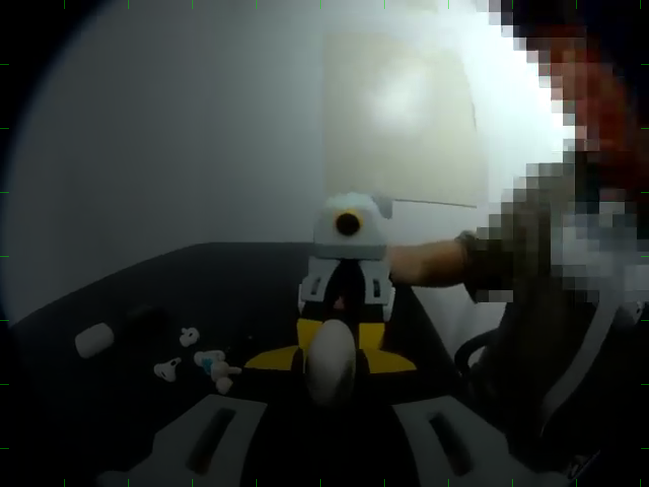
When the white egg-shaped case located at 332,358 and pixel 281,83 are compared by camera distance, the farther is pixel 281,83.
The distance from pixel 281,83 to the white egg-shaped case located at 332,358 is 0.911 m.
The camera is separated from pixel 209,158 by 0.719 m.
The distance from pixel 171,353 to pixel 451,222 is 0.868 m.
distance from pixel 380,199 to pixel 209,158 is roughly 0.814 m
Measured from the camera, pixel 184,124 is 0.558 m away.
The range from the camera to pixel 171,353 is 0.144 m.
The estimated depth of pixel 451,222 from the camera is 0.725 m.
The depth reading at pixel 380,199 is 0.212 m.
